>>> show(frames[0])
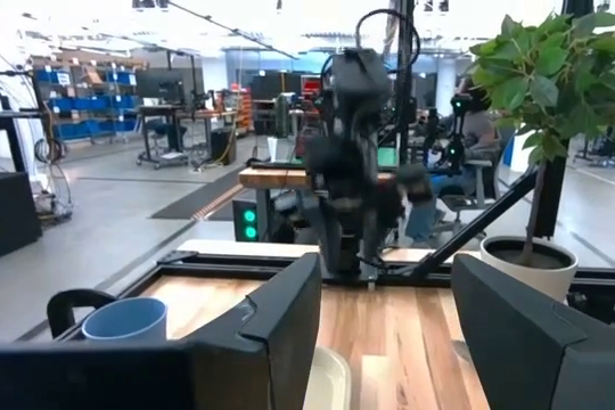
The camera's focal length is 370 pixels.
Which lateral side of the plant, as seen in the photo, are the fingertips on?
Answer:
Left.
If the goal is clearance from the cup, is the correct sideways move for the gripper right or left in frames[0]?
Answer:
Right.
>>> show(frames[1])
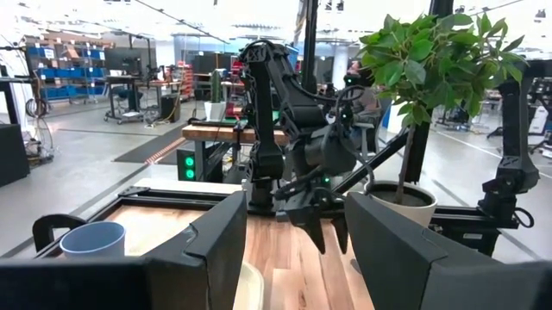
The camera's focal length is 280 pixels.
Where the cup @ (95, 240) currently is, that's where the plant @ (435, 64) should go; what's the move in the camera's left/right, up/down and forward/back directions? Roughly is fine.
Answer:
Left: 52cm / down: 27cm / forward: 0cm.
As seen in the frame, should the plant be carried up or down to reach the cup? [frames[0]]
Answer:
Down.
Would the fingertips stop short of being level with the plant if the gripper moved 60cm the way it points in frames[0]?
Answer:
No.
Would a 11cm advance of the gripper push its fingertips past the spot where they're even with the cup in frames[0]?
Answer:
No.
